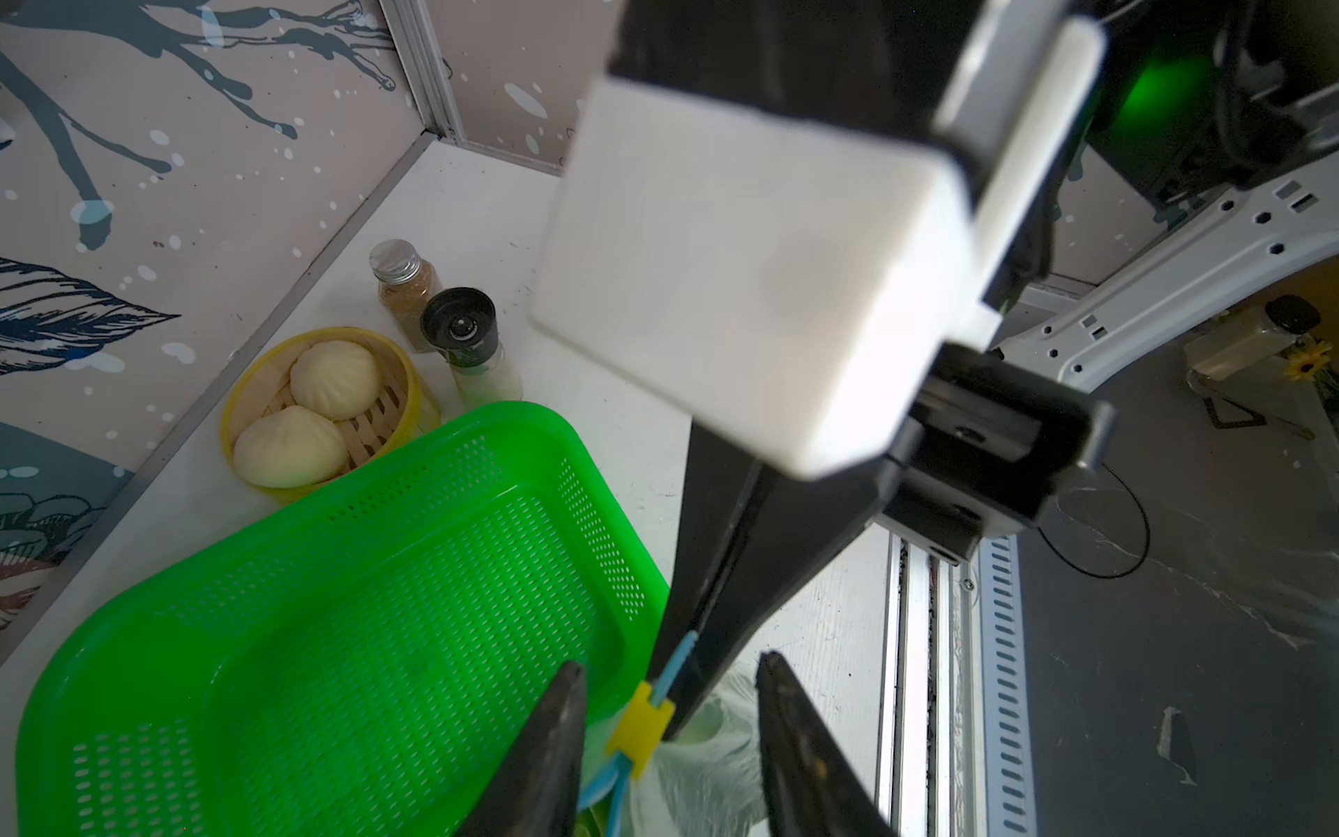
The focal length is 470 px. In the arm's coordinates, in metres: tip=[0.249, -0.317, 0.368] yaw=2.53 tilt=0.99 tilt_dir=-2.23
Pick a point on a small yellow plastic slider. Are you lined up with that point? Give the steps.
Small yellow plastic slider: pixel (643, 727)
Going straight down, the gripper lands at: (662, 677)
Gap right in the image ≈ -0.004 m
Gap up in the image ≈ -0.009 m
Image right, in the arm's axes = (cos(yaw), sin(yaw)) = (cos(2.53), sin(2.53)) = (-0.819, 0.574)
Image up, in the arm's axes = (-sin(yaw), cos(yaw)) = (-0.574, -0.819)
Move = gap right × image right + gap up × image up = -0.004 × (-0.819, 0.574) + (-0.009) × (-0.574, -0.819) = (0.008, 0.005) m
Goal = tip + move = (0.249, -0.317) + (0.008, 0.005) = (0.257, -0.312) m
Distance to move = √(0.008² + 0.005²) = 0.009 m
Lined up (within 0.02 m)? 0.009 < 0.02, so yes
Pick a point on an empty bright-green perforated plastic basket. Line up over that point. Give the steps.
Empty bright-green perforated plastic basket: pixel (406, 594)
Going straight down, the gripper lands at: (662, 677)
Gap right in the image ≈ -0.208 m
Gap up in the image ≈ 0.072 m
Image right, in the arm's axes = (cos(yaw), sin(yaw)) = (cos(2.53), sin(2.53)) = (-0.819, 0.574)
Image up, in the arm's axes = (-sin(yaw), cos(yaw)) = (-0.574, -0.819)
Move = gap right × image right + gap up × image up = -0.208 × (-0.819, 0.574) + 0.072 × (-0.574, -0.819) = (0.129, -0.178) m
Goal = tip + move = (0.249, -0.317) + (0.129, -0.178) = (0.378, -0.495) m
Distance to move = √(0.129² + (-0.178)²) = 0.220 m
Lined up before the move (within 0.02 m)? 0.220 ≥ 0.02, so no
